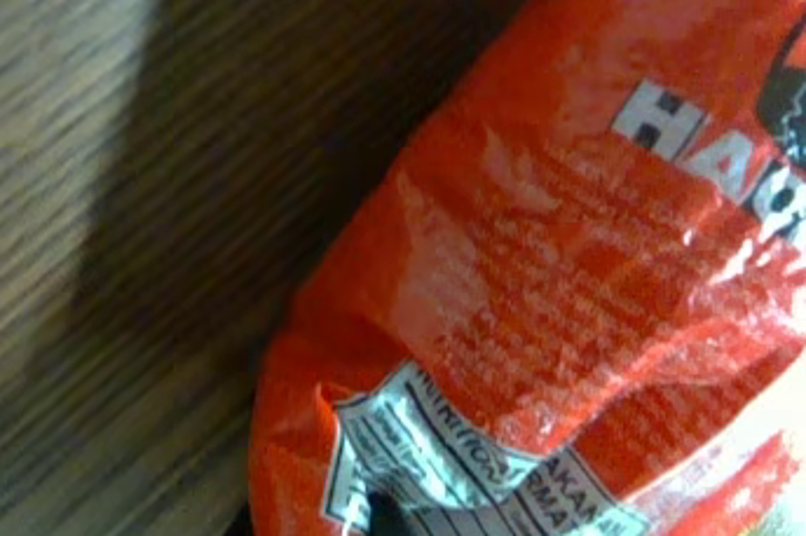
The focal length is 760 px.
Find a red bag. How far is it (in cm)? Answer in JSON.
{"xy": [622, 230], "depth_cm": 7.3}
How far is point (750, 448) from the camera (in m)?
0.084
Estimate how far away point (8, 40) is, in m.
0.071
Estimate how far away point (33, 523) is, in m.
0.091
